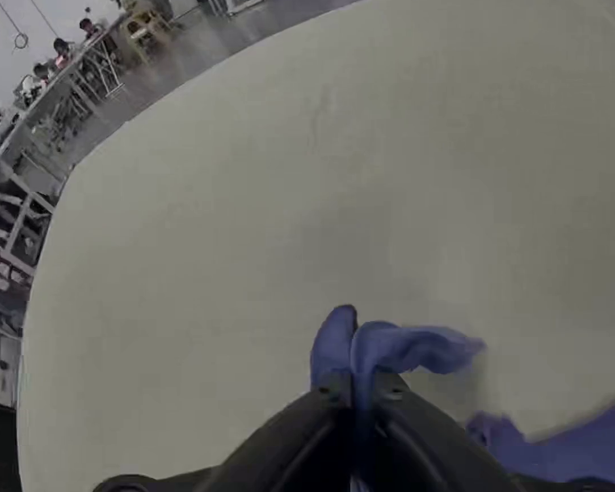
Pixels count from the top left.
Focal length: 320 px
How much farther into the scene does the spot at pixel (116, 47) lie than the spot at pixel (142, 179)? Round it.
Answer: 304 cm.
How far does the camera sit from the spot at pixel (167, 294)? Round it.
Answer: 44 cm.
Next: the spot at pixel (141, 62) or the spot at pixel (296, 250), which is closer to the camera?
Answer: The spot at pixel (296, 250).
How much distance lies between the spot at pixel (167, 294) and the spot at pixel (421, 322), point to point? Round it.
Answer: 35 cm.
